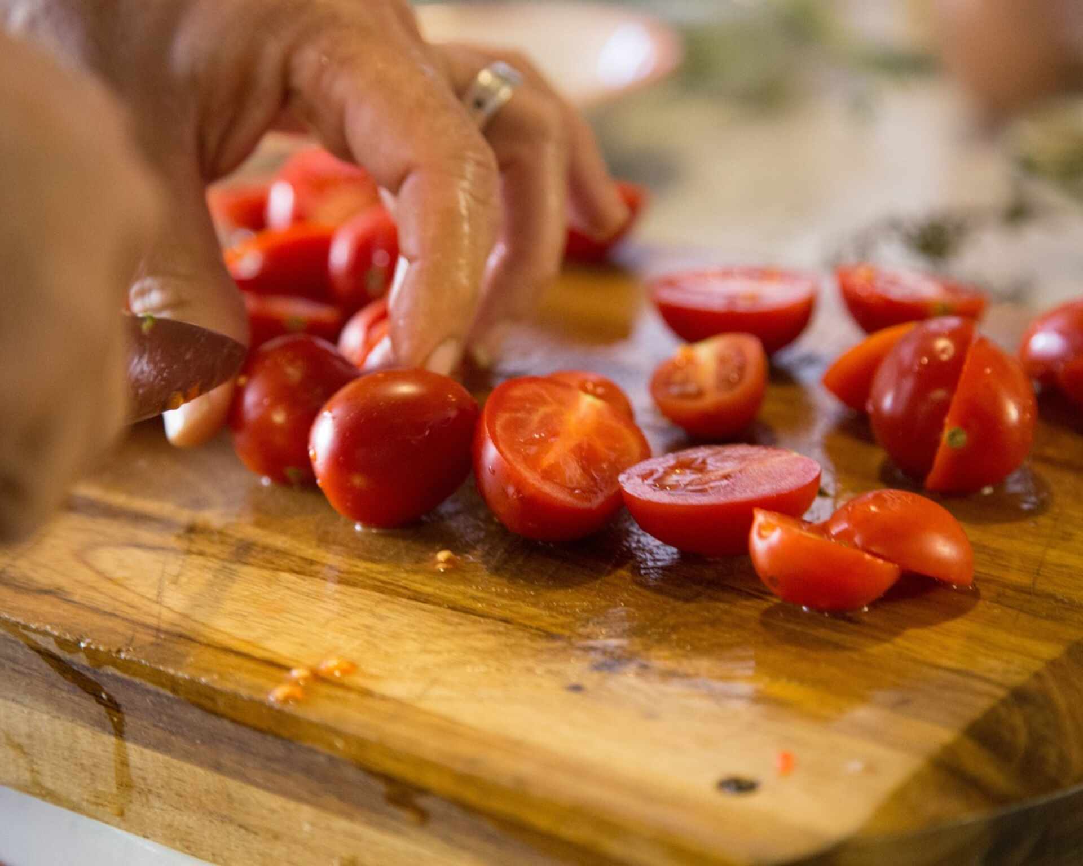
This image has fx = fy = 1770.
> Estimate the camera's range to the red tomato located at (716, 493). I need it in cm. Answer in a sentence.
Seen from the camera, the red tomato located at (716, 493) lies at a depth of 32.7cm.
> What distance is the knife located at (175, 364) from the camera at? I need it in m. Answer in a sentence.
In this image, the depth of the knife located at (175, 364) is roughly 0.347m.
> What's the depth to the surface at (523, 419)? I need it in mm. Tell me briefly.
The surface at (523, 419) lies at roughly 339mm from the camera.
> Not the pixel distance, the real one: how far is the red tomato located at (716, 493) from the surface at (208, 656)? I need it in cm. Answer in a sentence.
The segment joining the red tomato located at (716, 493) and the surface at (208, 656) has a length of 9.6cm.
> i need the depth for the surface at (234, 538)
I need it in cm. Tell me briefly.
Measured from the camera, the surface at (234, 538) is 34.4cm away.
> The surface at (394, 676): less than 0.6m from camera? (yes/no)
yes
